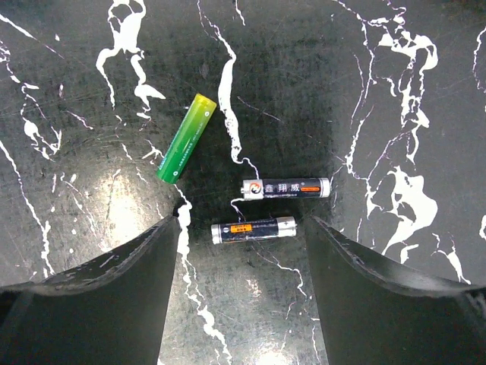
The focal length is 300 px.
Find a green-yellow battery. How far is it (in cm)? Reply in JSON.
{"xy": [201, 109], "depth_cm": 13.2}
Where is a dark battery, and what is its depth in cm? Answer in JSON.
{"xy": [276, 227], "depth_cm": 14.8}
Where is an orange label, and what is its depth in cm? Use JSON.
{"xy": [238, 228], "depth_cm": 14.7}
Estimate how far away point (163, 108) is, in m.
0.14
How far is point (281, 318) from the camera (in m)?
0.17
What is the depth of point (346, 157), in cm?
15.1
